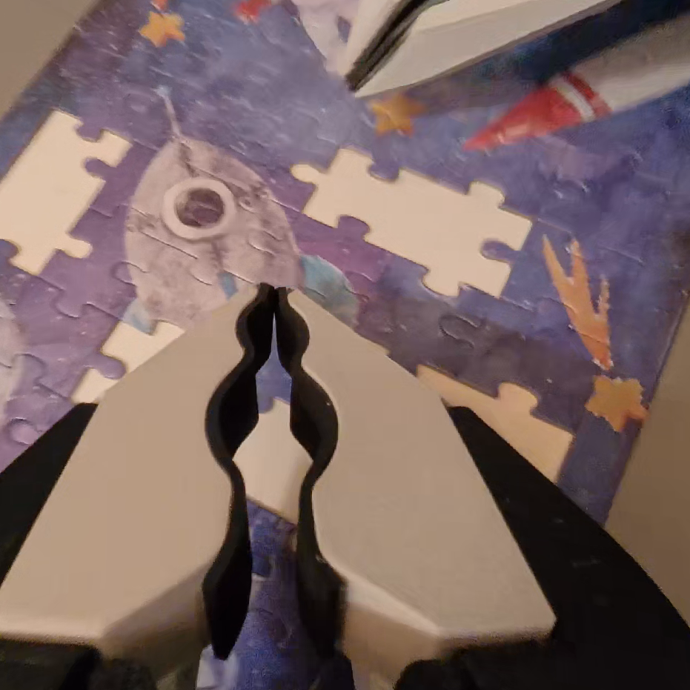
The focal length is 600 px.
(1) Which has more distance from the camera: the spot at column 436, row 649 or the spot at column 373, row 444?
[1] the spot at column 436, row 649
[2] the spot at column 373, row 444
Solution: 2
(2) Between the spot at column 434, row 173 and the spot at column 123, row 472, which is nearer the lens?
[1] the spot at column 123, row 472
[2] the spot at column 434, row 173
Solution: 1
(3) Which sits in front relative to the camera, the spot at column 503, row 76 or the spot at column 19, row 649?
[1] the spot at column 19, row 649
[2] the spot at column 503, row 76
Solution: 1
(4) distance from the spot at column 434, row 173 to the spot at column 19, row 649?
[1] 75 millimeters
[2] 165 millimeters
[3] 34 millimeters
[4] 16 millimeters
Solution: 2
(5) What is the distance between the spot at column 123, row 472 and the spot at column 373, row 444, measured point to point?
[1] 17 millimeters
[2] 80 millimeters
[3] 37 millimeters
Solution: 3
